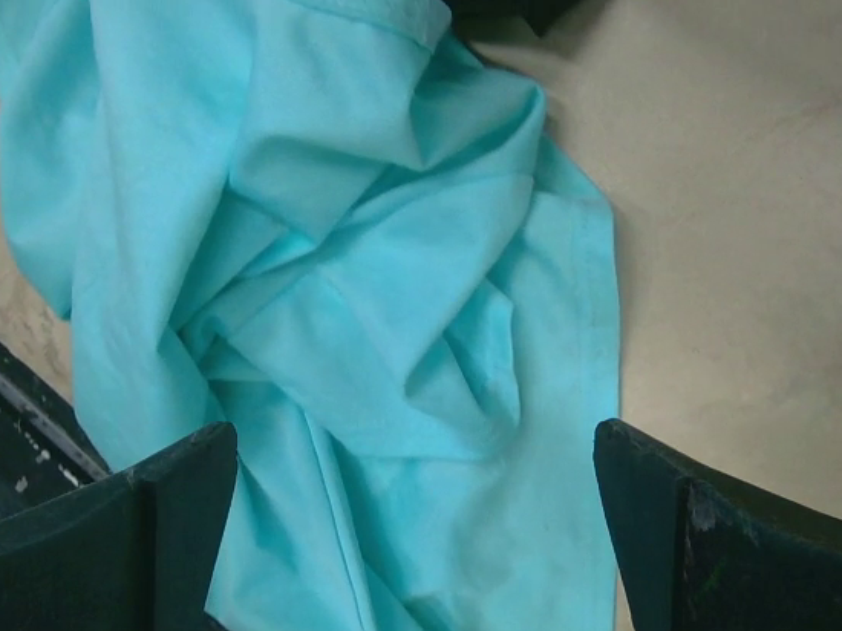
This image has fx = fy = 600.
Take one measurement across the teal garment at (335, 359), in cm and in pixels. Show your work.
Physical size ≈ 23.6 cm
Endpoints: (74, 359), (617, 359)
Apparent size = 617 − 74 = 543 px
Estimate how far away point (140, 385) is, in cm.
23.8
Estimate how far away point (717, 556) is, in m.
0.089
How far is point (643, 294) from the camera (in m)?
0.229
